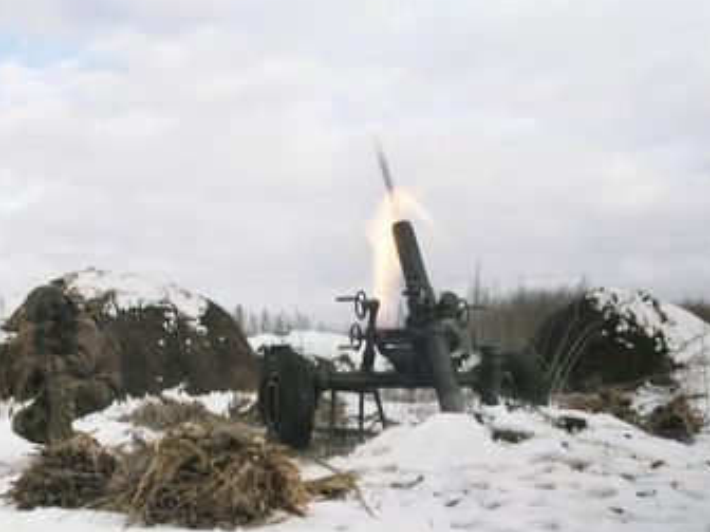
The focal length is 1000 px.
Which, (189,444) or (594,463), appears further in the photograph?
(594,463)

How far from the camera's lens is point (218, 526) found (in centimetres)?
495

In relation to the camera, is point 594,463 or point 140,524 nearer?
point 140,524

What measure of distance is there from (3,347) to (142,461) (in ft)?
26.2

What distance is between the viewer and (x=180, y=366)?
1307 cm

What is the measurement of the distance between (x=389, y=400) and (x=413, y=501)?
321 inches

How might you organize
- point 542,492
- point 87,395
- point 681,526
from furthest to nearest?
point 87,395, point 542,492, point 681,526

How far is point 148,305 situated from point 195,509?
8.60 m

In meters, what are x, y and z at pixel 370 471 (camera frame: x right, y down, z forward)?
(0.09, 1.32, 6.53)

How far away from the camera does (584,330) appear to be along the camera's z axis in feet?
45.7

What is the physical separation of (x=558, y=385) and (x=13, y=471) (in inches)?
260

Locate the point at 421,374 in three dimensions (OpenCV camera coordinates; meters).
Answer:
(0.53, 0.90, 8.50)

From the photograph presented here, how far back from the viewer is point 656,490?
5.71m

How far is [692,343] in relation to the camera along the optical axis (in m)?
13.7

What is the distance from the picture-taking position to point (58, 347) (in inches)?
284

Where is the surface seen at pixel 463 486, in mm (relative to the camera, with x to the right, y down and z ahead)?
(611, 1277, 5962)

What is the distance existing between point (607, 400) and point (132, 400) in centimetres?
564

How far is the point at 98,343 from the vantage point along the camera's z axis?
7.30 metres

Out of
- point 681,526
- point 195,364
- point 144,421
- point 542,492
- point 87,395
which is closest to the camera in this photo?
point 681,526

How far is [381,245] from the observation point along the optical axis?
9221mm

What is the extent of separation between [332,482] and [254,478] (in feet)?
2.18

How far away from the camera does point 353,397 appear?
15017 millimetres

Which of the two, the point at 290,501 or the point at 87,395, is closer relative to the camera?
the point at 290,501
